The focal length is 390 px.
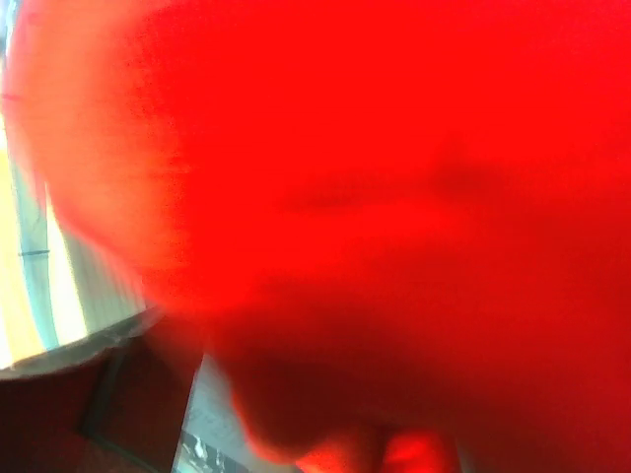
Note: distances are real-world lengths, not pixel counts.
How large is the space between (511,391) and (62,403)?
7.7cm

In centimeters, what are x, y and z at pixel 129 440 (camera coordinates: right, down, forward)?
(-3.9, 4.1, 7.8)

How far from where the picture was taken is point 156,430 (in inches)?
3.55

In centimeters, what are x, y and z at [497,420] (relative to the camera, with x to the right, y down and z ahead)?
(3.8, 3.9, 8.2)

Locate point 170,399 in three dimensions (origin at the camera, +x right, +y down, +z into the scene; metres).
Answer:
(-0.038, 0.041, 0.098)

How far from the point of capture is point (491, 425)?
0.084m

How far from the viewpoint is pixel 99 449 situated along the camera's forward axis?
0.069 meters

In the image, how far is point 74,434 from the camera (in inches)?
2.41

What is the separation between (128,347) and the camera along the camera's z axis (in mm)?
85

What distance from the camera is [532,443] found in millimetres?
65

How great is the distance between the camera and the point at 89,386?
65 mm

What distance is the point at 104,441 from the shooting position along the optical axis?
69 millimetres

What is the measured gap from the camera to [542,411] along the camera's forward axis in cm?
6.2
